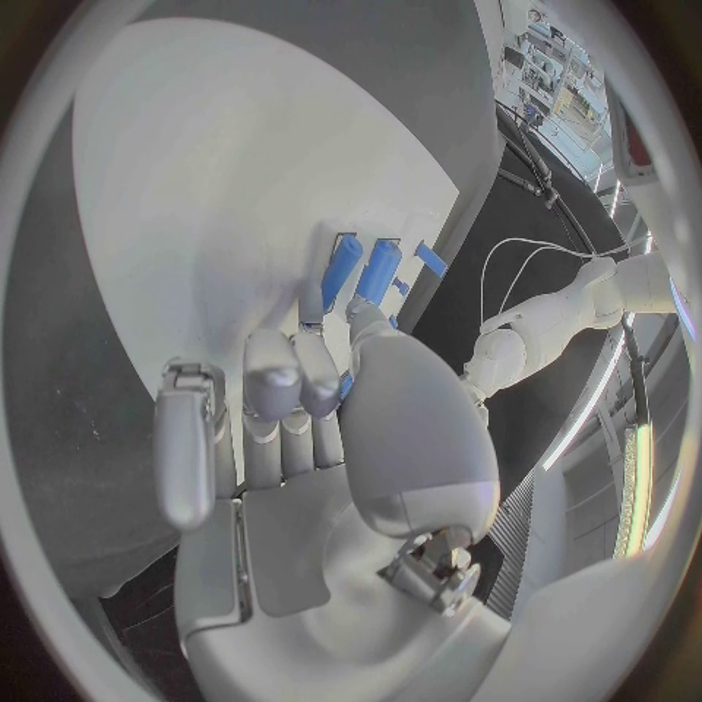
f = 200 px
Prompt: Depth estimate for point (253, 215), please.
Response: Roughly 7.4 cm

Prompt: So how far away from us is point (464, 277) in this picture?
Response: Roughly 60.1 cm

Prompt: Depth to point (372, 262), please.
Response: Roughly 13.7 cm

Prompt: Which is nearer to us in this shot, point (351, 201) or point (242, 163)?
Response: Point (242, 163)

